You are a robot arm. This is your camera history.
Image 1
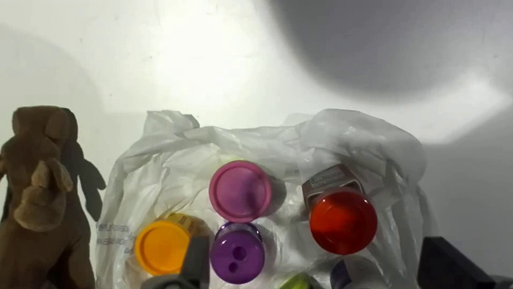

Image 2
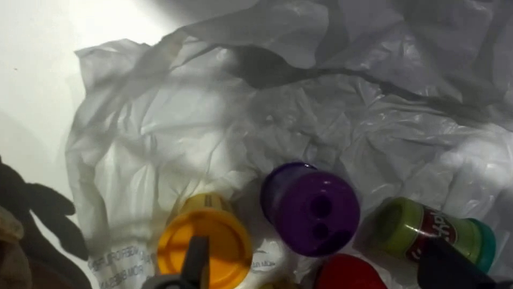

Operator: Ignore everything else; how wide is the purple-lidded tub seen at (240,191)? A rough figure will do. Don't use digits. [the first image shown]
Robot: five centimetres
